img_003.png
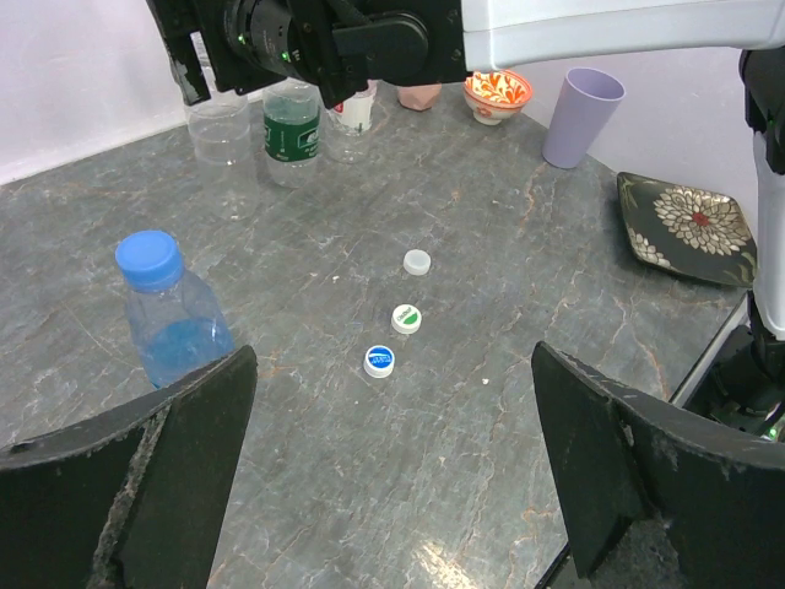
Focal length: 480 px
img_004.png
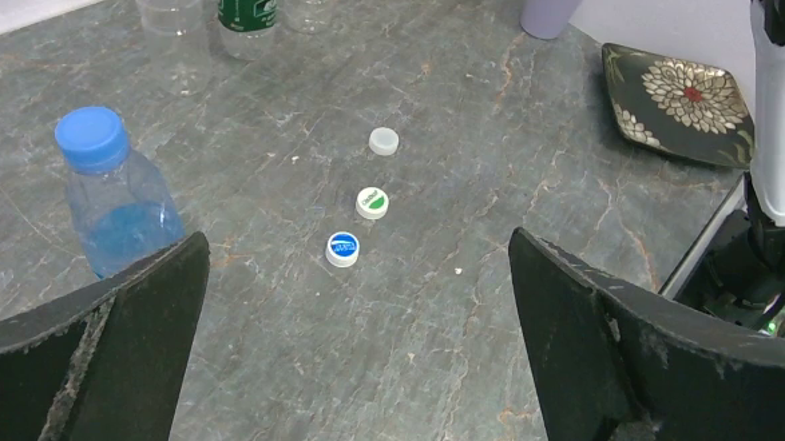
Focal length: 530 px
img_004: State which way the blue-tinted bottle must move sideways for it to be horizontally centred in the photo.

Right

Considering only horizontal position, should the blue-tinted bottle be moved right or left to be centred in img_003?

Right

